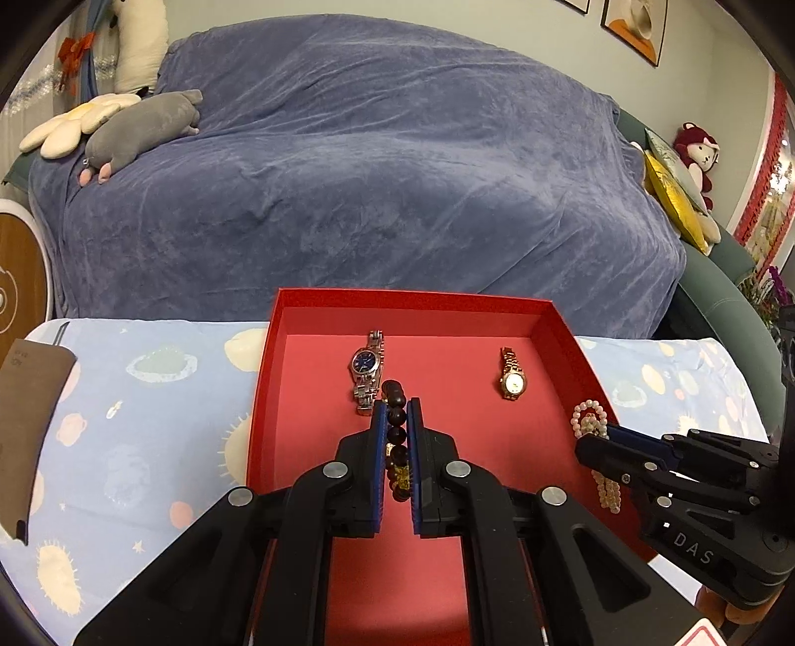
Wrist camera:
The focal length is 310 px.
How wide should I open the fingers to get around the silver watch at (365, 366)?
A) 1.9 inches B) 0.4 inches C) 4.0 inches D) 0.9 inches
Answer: D
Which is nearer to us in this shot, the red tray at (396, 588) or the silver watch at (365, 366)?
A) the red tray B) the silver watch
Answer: A
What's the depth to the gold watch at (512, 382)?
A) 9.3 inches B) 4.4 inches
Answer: A
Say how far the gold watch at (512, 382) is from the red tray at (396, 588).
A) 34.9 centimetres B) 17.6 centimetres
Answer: B
